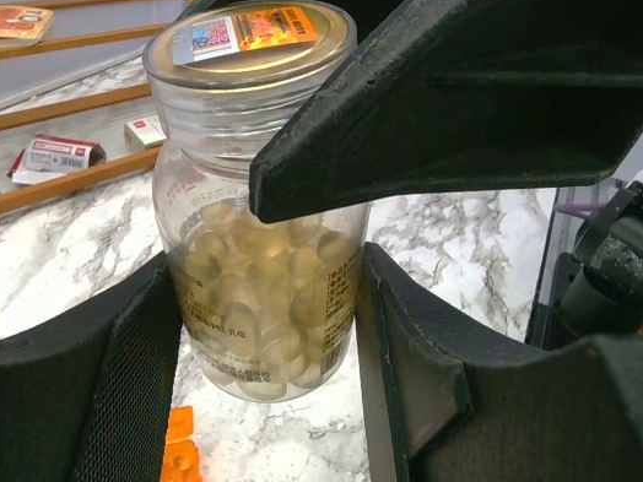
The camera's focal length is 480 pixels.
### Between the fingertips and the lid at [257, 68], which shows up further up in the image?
In the image, the lid at [257, 68] appears further up.

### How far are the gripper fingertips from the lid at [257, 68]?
Around 82 millimetres to the lid at [257, 68].

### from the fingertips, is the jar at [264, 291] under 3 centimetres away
no

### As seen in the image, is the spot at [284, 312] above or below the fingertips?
In the image, the spot at [284, 312] is below the fingertips.

